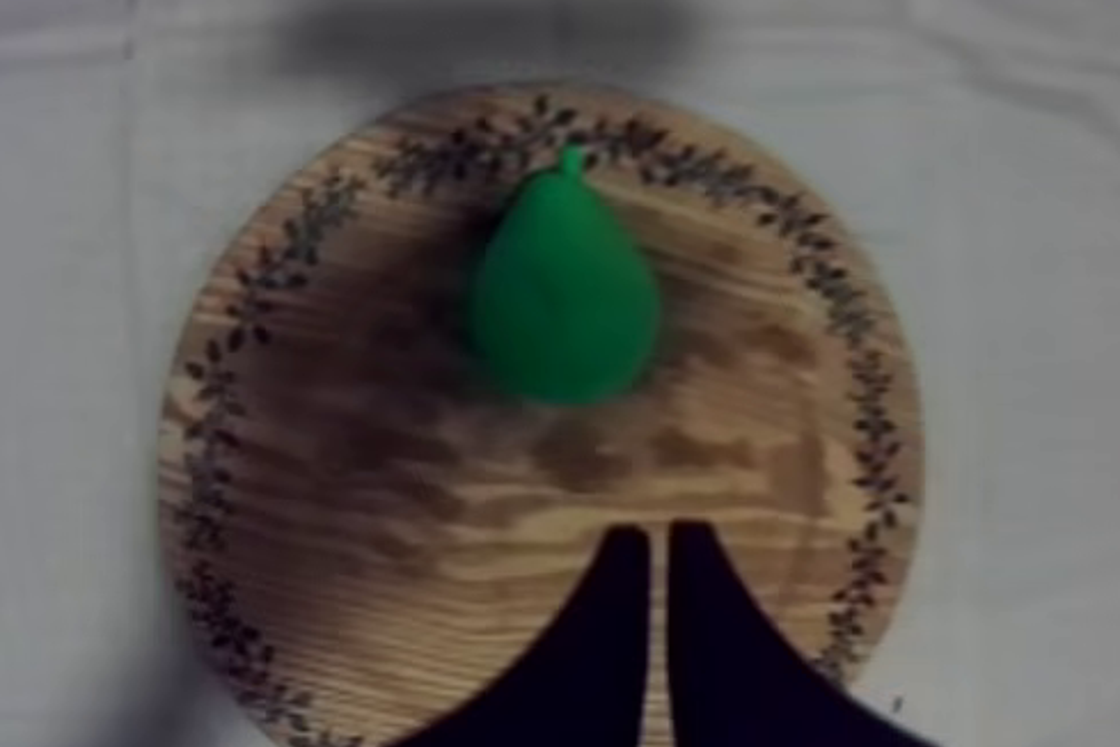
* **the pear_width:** 6.2cm
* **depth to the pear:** 27.1cm
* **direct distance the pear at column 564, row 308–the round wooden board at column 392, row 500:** 10.5cm
